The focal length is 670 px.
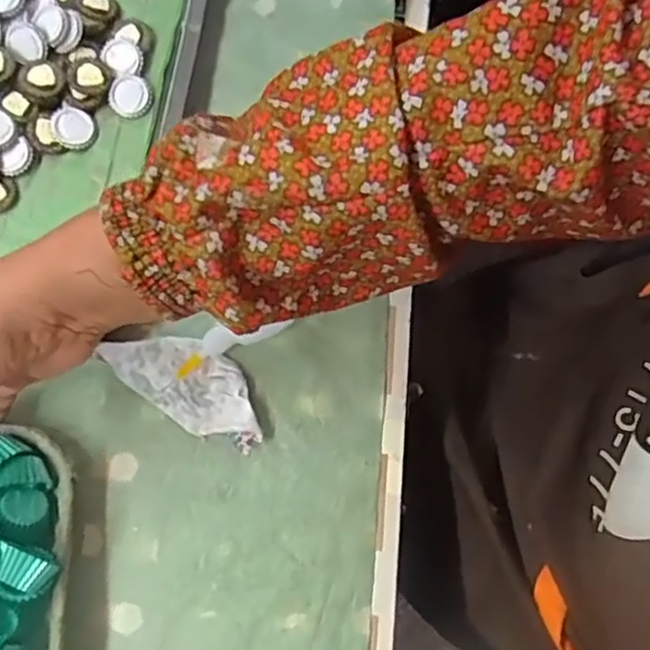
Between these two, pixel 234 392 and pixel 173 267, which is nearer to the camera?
pixel 173 267

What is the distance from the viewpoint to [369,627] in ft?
1.30

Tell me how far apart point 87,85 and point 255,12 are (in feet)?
0.42

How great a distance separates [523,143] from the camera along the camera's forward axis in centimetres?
24.9

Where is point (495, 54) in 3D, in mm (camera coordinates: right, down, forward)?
(61, -97, 243)

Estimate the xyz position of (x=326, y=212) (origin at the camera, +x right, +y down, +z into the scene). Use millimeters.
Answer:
(1, -42, 256)

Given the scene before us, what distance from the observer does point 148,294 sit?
288 millimetres

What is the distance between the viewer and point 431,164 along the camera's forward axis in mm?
259

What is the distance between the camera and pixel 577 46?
24.4 centimetres

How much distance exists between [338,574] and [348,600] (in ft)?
0.05

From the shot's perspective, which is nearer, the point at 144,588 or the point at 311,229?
the point at 311,229

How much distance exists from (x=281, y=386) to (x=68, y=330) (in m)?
0.16

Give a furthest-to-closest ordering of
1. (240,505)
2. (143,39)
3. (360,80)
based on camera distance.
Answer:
(143,39) → (240,505) → (360,80)

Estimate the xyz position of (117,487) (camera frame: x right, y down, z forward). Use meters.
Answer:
(-0.127, 0.100, 0.412)

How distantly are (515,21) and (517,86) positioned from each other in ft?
0.07

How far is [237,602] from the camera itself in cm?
39.6

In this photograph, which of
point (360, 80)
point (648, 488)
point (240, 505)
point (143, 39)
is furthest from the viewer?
point (143, 39)

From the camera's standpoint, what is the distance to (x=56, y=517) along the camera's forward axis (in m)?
0.39

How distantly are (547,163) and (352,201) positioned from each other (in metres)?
0.07

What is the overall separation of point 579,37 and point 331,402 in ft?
0.83

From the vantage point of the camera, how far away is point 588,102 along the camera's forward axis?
23.3cm

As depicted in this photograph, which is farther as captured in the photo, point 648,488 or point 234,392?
point 234,392

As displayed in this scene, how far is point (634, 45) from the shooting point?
231mm
